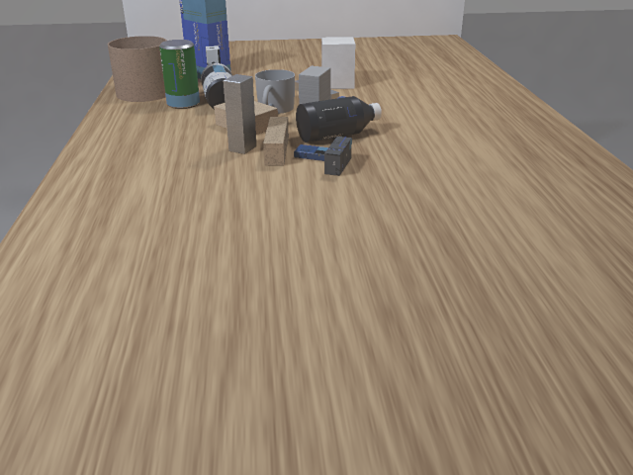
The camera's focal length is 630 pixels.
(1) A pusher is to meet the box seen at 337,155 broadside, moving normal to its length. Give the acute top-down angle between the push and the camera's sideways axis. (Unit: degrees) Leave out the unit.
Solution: 17
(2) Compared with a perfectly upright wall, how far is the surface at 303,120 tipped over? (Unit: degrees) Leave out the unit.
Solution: 0
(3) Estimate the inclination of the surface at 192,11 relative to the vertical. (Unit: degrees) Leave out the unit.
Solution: 0
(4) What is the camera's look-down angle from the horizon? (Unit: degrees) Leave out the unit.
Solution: 30
